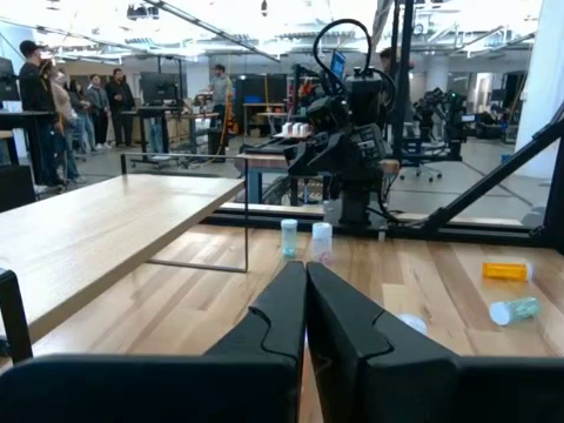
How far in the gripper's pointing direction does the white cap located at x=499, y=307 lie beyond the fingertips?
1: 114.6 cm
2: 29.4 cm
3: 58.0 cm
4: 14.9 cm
2
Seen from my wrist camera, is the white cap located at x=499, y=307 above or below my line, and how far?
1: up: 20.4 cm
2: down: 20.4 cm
2
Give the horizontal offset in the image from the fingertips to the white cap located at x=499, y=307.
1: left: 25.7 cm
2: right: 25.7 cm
2
